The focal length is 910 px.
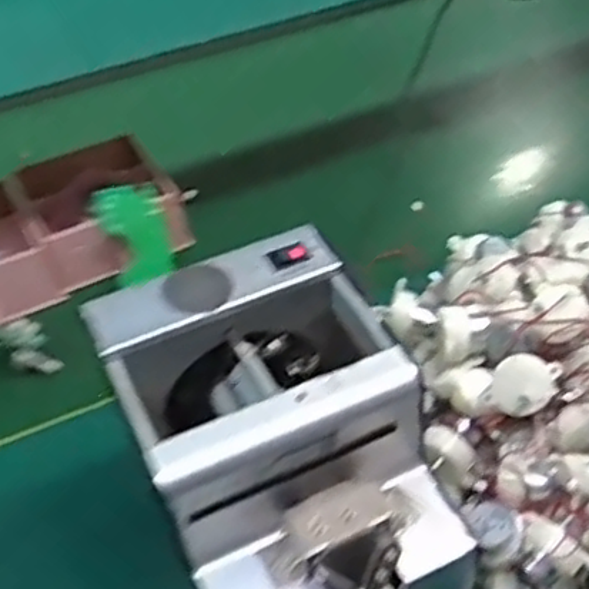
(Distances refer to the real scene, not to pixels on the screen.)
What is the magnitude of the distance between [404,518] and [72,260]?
36.7 cm

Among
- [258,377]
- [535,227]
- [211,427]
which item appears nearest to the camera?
[211,427]

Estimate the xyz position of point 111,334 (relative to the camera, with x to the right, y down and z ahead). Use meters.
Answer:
(-0.085, 0.020, 0.438)

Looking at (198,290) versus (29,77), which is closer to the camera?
(198,290)

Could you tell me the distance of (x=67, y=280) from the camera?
703mm

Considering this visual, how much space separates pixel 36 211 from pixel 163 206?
0.10m

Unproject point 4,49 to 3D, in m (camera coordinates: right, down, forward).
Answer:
(-0.389, -0.329, 1.331)

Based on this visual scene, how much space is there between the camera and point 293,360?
488 mm

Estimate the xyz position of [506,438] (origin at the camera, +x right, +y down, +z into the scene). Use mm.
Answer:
(117, 79, 485)

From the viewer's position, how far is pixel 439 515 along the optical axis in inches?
16.56

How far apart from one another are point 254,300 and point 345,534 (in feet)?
0.40

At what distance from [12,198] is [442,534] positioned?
459 millimetres

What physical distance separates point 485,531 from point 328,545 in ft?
0.30

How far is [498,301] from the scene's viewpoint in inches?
20.55

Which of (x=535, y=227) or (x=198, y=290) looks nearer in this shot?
(x=198, y=290)

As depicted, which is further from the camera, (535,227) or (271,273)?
(535,227)

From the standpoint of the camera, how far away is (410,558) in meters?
0.40

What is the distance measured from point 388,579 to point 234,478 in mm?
86

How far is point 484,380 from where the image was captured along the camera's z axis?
0.49 metres

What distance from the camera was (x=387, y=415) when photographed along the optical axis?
406mm

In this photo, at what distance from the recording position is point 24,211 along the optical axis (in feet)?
2.34

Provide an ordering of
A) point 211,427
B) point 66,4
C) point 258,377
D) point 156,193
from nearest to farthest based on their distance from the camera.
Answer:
point 211,427
point 258,377
point 156,193
point 66,4

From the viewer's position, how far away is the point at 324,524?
400mm
